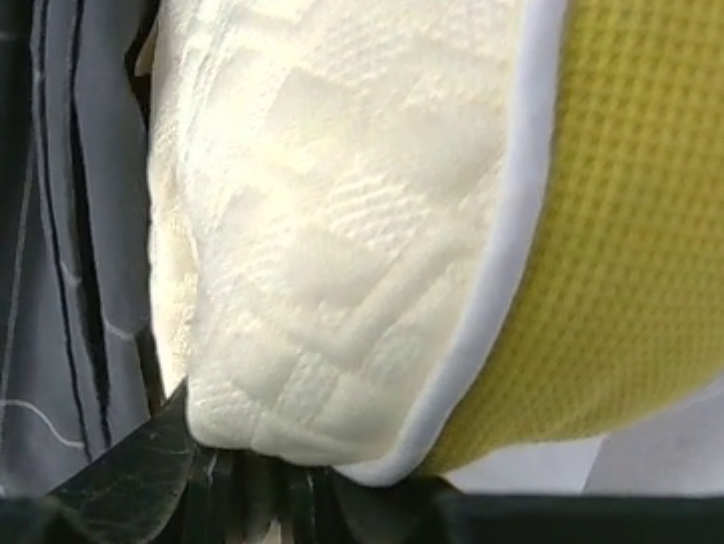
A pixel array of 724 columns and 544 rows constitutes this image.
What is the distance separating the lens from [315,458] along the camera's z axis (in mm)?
90

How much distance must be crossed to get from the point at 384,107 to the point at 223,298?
0.032 meters

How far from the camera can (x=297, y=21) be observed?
9.7cm

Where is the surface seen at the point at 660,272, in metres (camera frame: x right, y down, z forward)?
(0.034, 0.000, 0.096)

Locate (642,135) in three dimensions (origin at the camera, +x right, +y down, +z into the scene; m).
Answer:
(0.030, -0.015, 0.089)

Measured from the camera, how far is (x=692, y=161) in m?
0.092

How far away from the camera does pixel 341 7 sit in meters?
0.093

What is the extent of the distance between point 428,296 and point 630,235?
24 mm

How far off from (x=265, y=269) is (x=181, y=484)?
0.093ft

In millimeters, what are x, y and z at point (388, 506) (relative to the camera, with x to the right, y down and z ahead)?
(2, 23, 77)

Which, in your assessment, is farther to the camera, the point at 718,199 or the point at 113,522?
the point at 718,199

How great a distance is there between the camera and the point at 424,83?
88 mm

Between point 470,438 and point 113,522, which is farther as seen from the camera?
point 470,438

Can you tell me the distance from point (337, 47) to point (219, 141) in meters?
0.022

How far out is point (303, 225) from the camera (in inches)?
3.72

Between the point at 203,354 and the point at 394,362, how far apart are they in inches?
1.03

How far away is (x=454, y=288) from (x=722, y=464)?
16.1 cm

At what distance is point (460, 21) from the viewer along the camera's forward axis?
0.086 meters

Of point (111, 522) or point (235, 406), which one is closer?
point (111, 522)

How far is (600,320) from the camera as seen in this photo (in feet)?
0.315

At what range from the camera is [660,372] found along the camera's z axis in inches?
4.07
